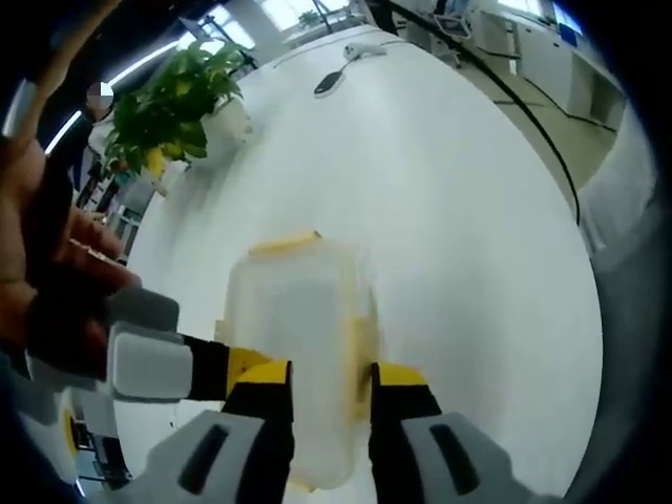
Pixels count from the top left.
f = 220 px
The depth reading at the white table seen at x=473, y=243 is 169 mm.
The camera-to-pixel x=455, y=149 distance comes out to 209 mm.
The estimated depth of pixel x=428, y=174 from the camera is 212 mm.
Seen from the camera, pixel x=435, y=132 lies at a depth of 229 mm.
